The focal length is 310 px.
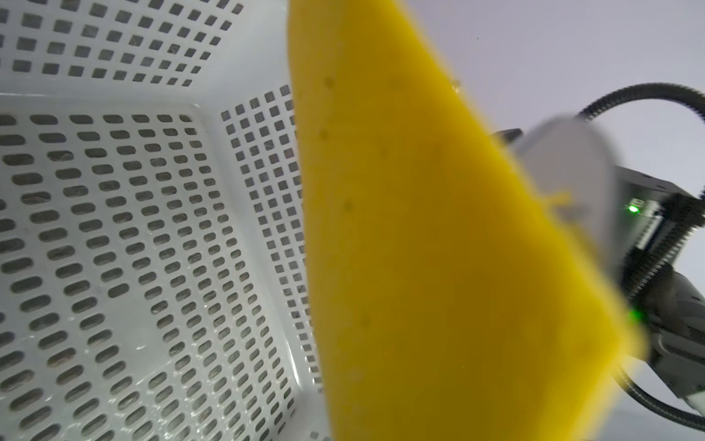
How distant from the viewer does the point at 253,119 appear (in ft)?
0.907

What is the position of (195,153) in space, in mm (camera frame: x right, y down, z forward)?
(-123, -50, 260)

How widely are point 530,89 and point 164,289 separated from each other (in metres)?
0.620

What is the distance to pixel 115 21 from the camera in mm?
176

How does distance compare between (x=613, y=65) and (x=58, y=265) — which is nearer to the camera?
(x=58, y=265)

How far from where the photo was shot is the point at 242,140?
0.283 metres

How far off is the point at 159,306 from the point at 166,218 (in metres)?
0.056

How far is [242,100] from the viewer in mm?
273

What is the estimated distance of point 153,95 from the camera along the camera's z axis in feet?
0.773

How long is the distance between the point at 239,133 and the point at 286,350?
19.0 cm

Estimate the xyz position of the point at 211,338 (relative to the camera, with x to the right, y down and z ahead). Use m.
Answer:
(-0.104, 0.083, 0.244)

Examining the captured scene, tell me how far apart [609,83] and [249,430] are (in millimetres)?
679

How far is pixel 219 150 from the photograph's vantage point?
0.278m

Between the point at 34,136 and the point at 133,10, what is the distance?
0.083 metres

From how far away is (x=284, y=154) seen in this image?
0.911 ft

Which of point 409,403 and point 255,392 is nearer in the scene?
point 409,403

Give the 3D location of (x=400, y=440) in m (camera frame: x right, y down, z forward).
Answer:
(0.011, 0.045, 0.067)

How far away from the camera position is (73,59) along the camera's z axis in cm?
18.5

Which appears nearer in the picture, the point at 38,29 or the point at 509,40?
the point at 38,29

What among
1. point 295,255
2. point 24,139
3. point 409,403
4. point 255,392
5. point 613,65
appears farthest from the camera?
point 613,65

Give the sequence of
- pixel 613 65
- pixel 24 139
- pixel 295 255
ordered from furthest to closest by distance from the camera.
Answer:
1. pixel 613 65
2. pixel 295 255
3. pixel 24 139

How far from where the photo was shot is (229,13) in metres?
0.204

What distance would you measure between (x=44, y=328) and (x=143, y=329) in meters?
0.044
